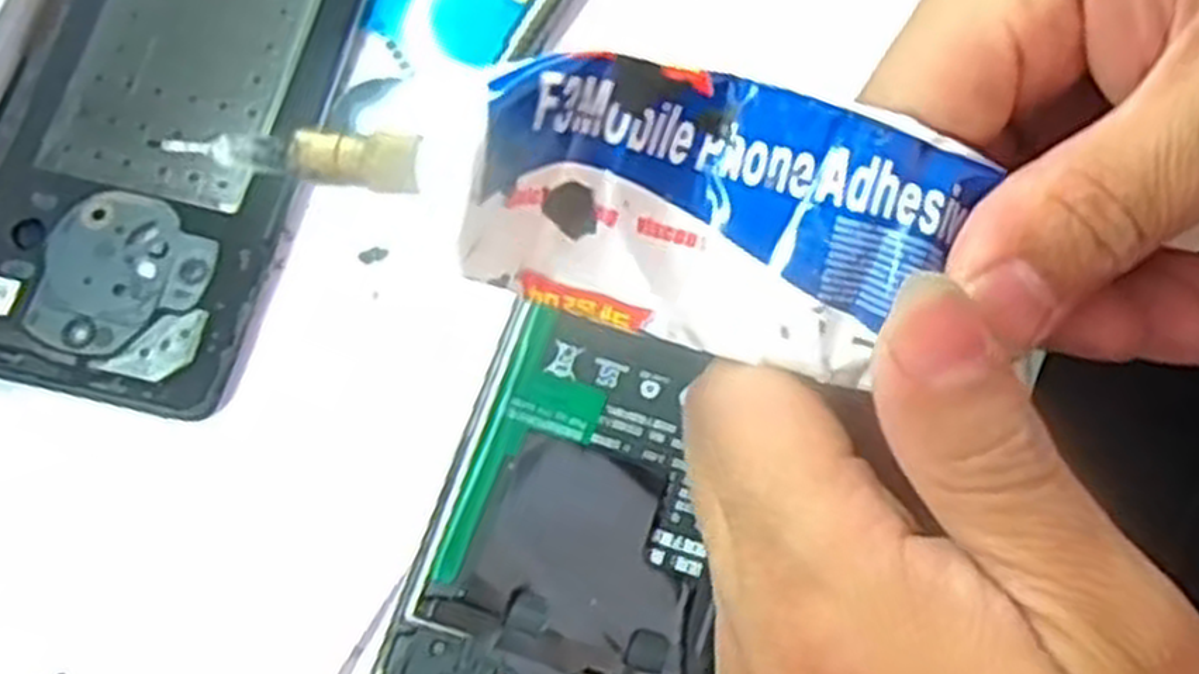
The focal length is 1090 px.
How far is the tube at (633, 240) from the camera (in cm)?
17.5
